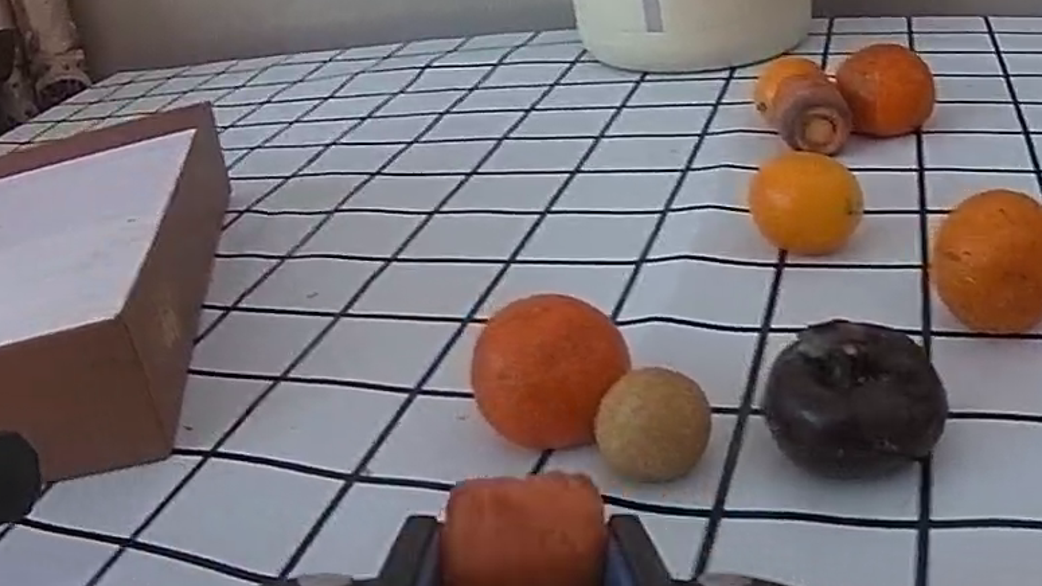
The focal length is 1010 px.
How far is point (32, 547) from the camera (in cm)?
24.6
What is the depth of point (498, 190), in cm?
41.7
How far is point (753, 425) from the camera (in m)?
0.249
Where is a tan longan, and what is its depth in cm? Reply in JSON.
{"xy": [652, 422], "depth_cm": 22.6}
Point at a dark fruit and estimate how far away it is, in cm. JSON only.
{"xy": [854, 399], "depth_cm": 21.6}
